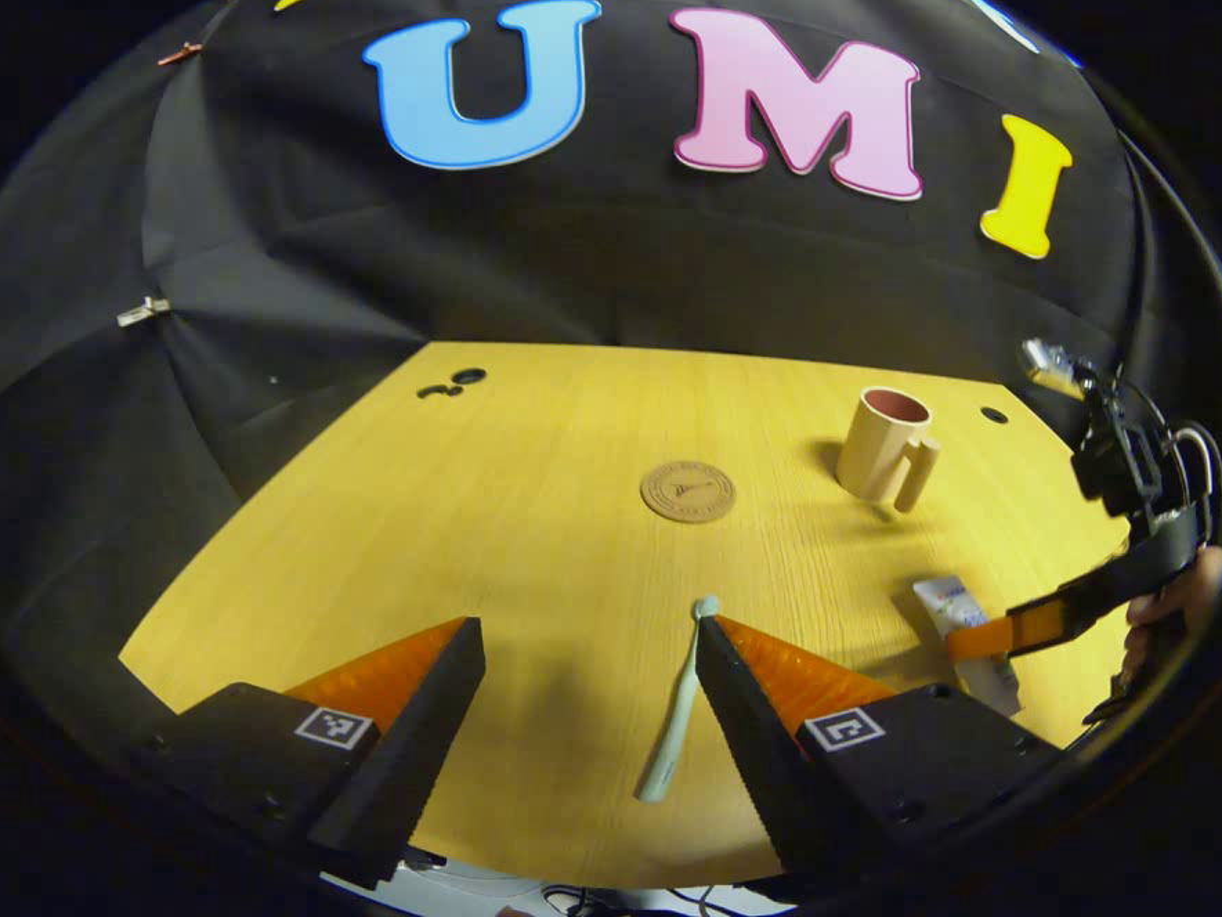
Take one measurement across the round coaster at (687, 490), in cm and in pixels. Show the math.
Real size ≈ 8.9 cm
Edge pixels: (639, 492), (734, 492)
Size in the image = 734 − 639 = 95 px
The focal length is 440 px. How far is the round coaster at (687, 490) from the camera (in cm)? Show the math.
Distance = focal length × real size ÷ size in the image = 440 × 8.9 ÷ 95 = 41.2 cm
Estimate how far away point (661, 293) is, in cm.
61.6
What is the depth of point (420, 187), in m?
0.509
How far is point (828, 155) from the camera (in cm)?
42.4
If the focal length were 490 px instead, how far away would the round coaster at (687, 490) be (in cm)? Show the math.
Distance = focal length × real size ÷ size in the image = 490 × 8.9 ÷ 95 = 45.9 cm
